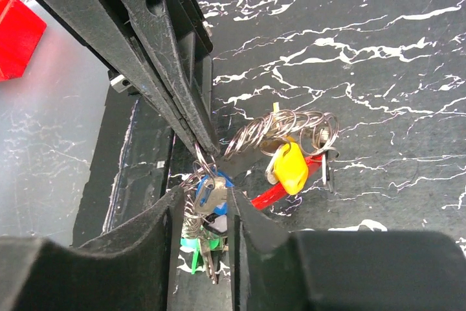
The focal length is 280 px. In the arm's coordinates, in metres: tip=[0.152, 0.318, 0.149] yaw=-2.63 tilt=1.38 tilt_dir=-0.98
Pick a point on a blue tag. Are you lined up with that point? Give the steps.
Blue tag: pixel (221, 174)
Spot straight below the gripper: (217, 202)
Offset right in the picture ≈ 0.004 m
Offset up in the picture ≈ 0.016 m
Picture right, in the arm's axes = (cos(yaw), sin(yaw)) = (cos(-2.63), sin(-2.63)) = (-0.872, -0.490)
Picture up, in the arm's axes = (-sin(yaw), cos(yaw)) = (0.490, -0.872)
Move = offset right · picture right + offset up · picture up = 0.004 · (-0.872, -0.490) + 0.016 · (0.490, -0.872) = (0.004, -0.016) m
Target = tip + move = (0.152, 0.318) + (0.004, -0.016) = (0.156, 0.302) m
Length of the move = √(0.004² + (-0.016)²) = 0.016 m
Lined up (within 0.02 m)? 0.016 < 0.02, so yes
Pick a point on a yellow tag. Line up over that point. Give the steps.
Yellow tag: pixel (289, 164)
Spot straight below the gripper: (217, 202)
Offset right in the picture ≈ 0.044 m
Offset up in the picture ≈ 0.017 m
Picture right, in the arm's axes = (cos(yaw), sin(yaw)) = (cos(-2.63), sin(-2.63)) = (-0.872, -0.490)
Picture up, in the arm's axes = (-sin(yaw), cos(yaw)) = (0.490, -0.872)
Move = offset right · picture right + offset up · picture up = 0.044 · (-0.872, -0.490) + 0.017 · (0.490, -0.872) = (-0.030, -0.036) m
Target = tip + move = (0.152, 0.318) + (-0.030, -0.036) = (0.122, 0.282) m
Length of the move = √((-0.030)² + (-0.036)²) = 0.047 m
Lined up already (within 0.02 m)? 0.047 ≥ 0.02, so no
